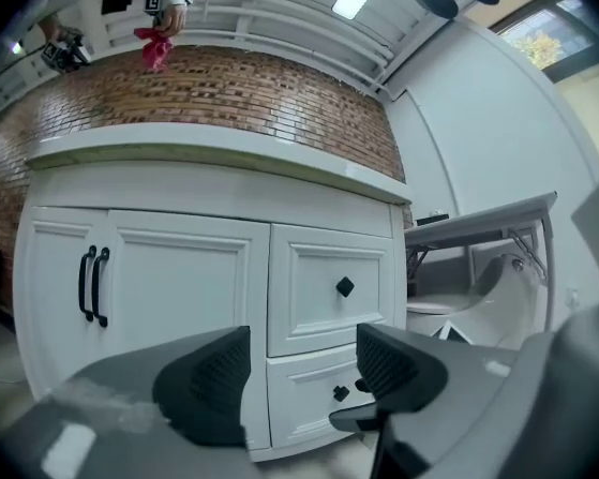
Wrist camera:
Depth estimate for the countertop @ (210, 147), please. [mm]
Approximately 216 millimetres.

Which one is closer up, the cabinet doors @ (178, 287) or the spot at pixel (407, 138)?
The cabinet doors @ (178, 287) is closer.

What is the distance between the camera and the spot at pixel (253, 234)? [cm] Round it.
The spot at pixel (253, 234) sits about 25 centimetres away.

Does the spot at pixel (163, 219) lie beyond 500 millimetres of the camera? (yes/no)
no

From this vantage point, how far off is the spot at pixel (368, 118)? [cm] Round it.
Close to 120 centimetres.

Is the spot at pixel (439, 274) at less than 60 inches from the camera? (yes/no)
yes

